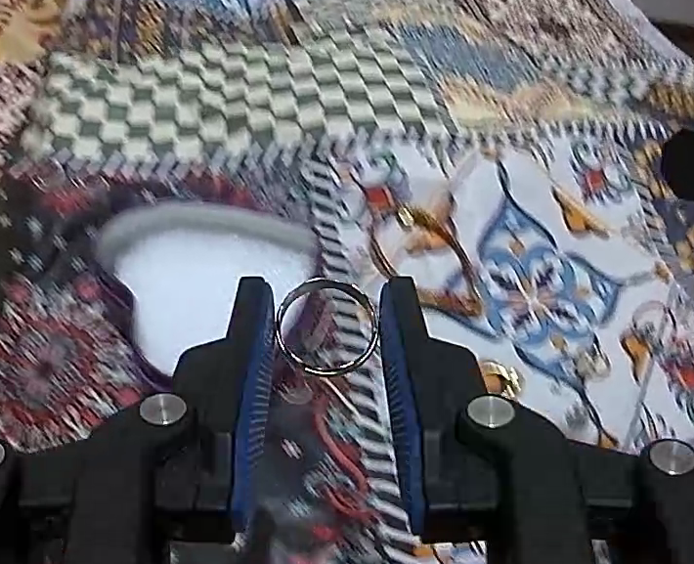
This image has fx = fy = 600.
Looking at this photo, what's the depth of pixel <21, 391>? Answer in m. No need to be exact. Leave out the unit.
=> 0.24
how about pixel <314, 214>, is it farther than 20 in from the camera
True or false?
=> False.
